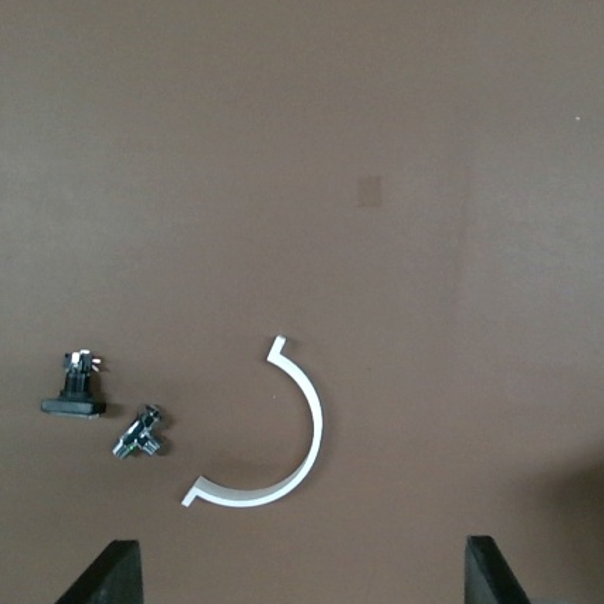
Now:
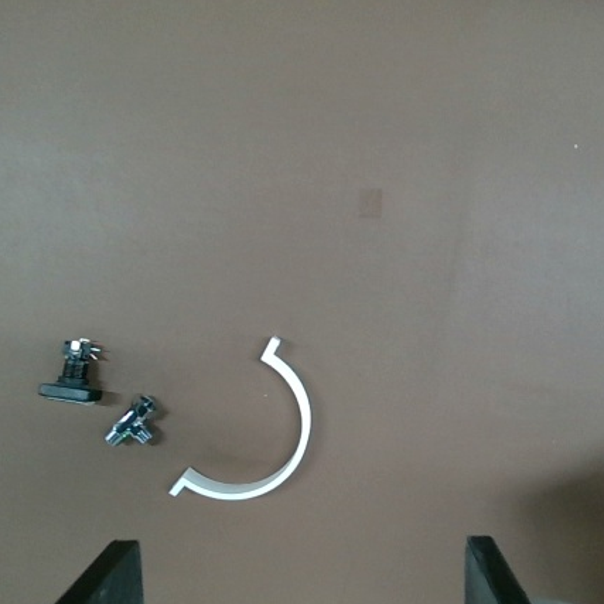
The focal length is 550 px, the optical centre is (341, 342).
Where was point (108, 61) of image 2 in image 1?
[91, 64]
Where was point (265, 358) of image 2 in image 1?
[271, 358]
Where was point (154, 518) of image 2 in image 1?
[167, 530]
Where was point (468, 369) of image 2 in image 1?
[482, 356]
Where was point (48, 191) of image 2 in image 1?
[38, 201]
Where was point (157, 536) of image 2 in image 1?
[171, 549]
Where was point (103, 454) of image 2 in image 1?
[111, 468]
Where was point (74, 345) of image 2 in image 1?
[74, 358]
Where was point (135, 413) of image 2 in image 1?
[141, 424]
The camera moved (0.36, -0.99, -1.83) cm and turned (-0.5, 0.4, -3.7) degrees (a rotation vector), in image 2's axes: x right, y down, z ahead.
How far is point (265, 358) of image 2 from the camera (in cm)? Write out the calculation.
Same point in image 1: (271, 358)
Lens distortion: small
Without the rotation = (271, 358) rotated by (0.5, -0.4, 3.7) degrees = (266, 349)
Parallax in y = 349 - 358 = -9 px, too small to triangulate
Depth ≈ 55.7 cm
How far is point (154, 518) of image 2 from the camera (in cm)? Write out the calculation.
Same point in image 1: (167, 530)
Lens distortion: small
Without the rotation = (167, 530) rotated by (0.5, -0.4, 3.7) degrees = (152, 513)
Parallax in y = 513 - 518 = -5 px, too small to triangulate
Depth ≈ 58.5 cm
